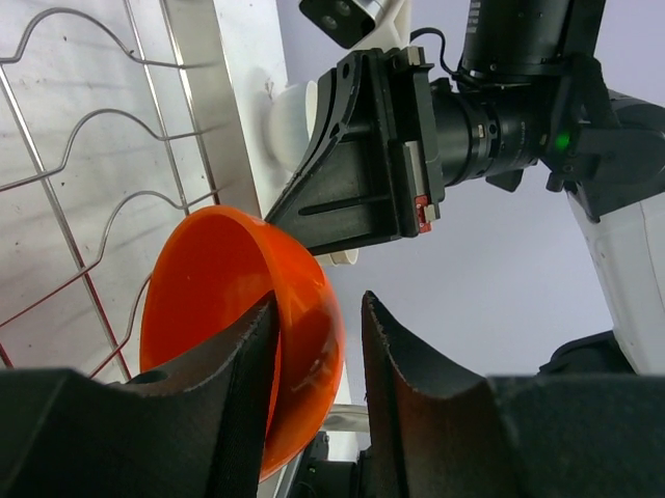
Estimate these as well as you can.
Does the spot at (327, 441) appear closer to the camera than the spot at (218, 237) in this picture? Yes or no?
Answer:
no
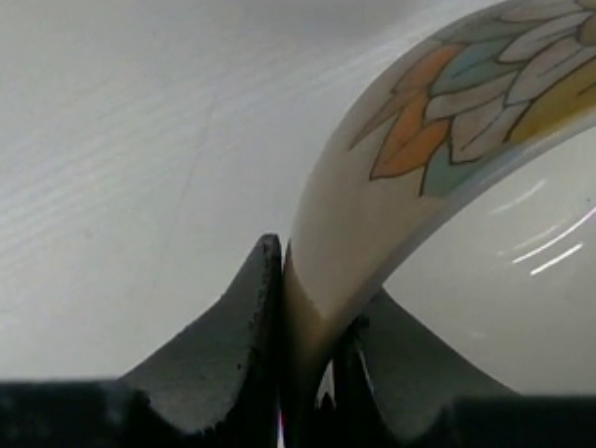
Does the spot at (581, 355) appear closer to the camera than the spot at (321, 26) in this picture? Yes or no?
Answer:
yes
